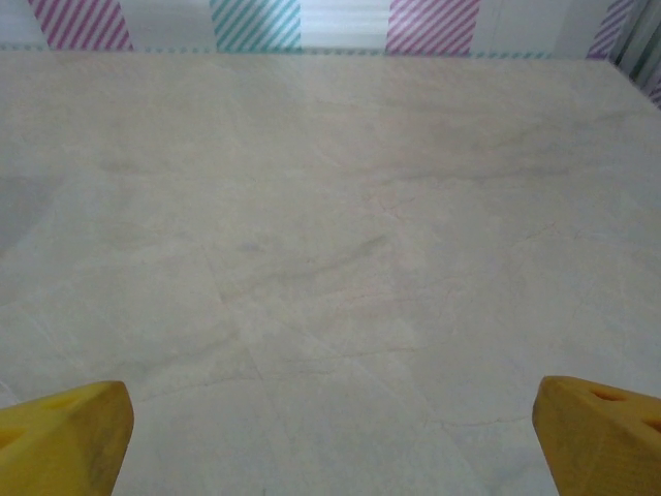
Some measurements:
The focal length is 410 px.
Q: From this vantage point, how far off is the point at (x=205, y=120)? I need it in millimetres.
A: 309 millimetres.
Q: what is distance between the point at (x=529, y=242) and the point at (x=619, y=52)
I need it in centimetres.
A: 33.5 centimetres.
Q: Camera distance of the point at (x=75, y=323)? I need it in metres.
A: 0.188 metres.
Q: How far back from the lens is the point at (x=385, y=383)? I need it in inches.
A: 6.7 inches.
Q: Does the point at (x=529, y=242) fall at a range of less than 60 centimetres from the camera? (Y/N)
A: Y.
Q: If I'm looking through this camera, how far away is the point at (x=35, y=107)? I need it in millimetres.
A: 319 millimetres.
